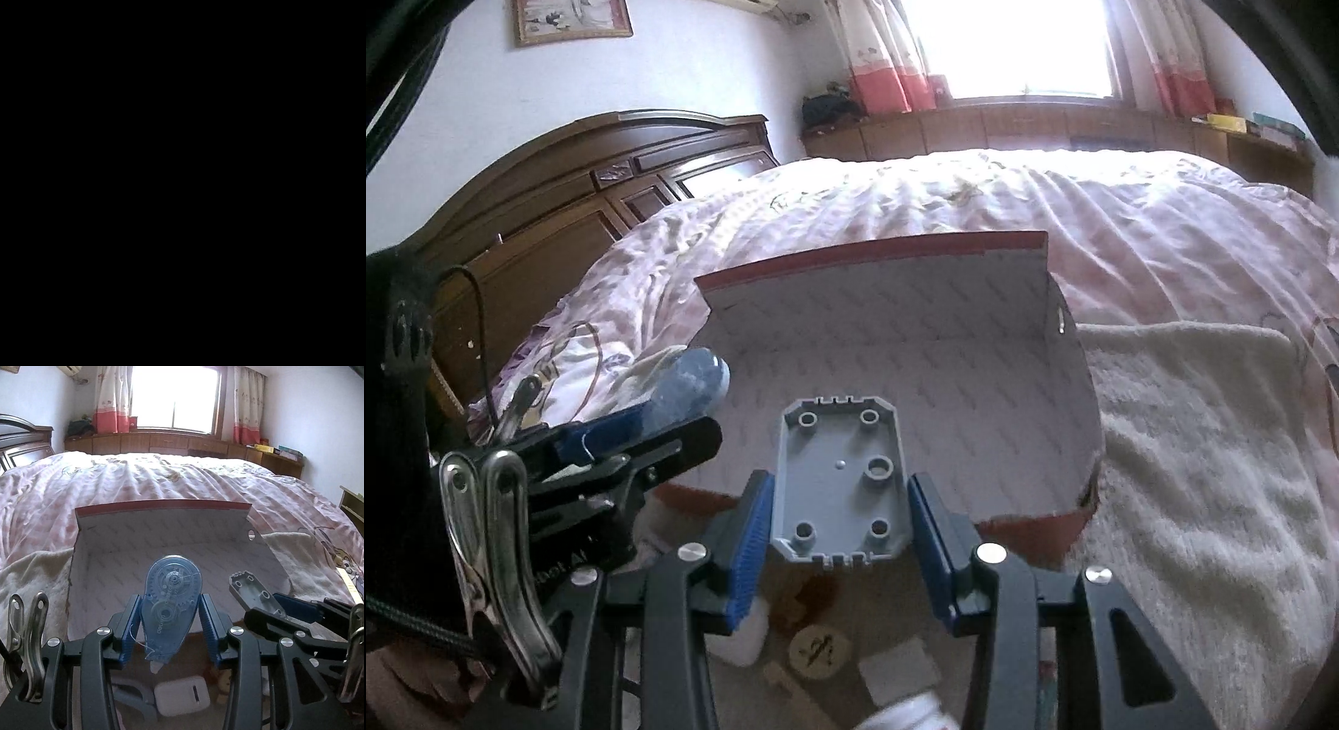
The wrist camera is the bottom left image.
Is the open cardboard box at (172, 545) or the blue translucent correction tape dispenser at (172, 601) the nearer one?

The blue translucent correction tape dispenser

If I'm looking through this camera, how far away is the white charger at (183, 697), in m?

Around 0.123 m

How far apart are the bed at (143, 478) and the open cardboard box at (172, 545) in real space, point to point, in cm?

Around 27.1 cm

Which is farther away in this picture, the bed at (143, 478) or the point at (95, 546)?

The bed at (143, 478)

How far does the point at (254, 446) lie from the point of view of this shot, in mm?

Around 2215 mm

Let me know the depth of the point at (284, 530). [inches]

Around 15.5 in

